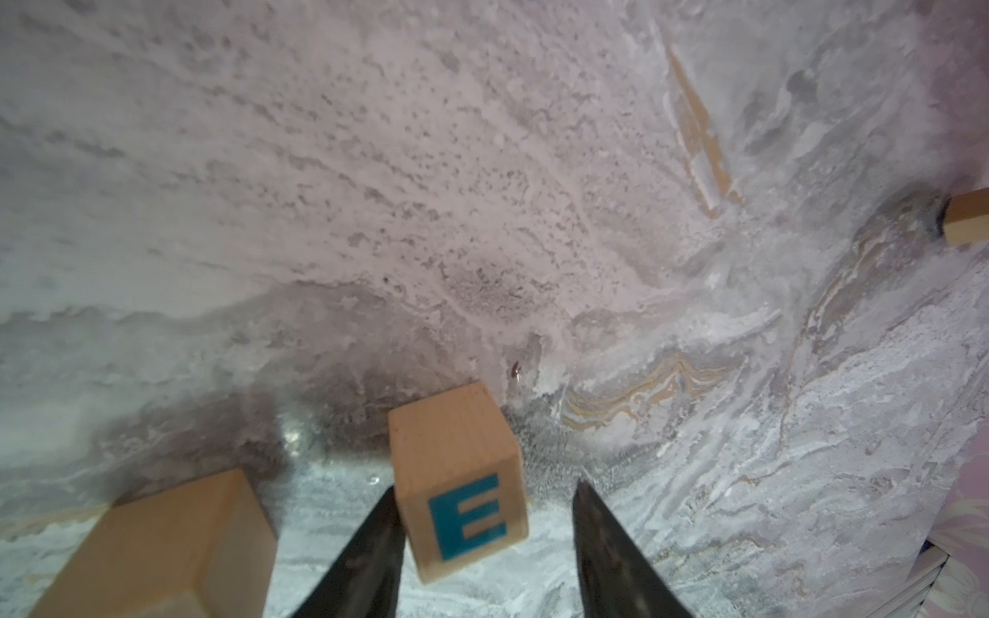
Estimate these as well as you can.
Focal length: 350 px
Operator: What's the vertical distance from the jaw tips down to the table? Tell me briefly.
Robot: The tool tip's height over the table is 2.0cm.
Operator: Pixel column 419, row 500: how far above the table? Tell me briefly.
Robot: Relative to the table, the height of pixel column 419, row 500 is 2.9cm.
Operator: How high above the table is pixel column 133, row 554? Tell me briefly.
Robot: Measured up from the table, pixel column 133, row 554 is at 1.8cm.
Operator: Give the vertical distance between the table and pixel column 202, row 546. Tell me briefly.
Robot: Measured up from the table, pixel column 202, row 546 is at 2.2cm.
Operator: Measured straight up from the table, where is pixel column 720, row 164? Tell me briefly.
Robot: Measured up from the table, pixel column 720, row 164 is at 0.0cm.
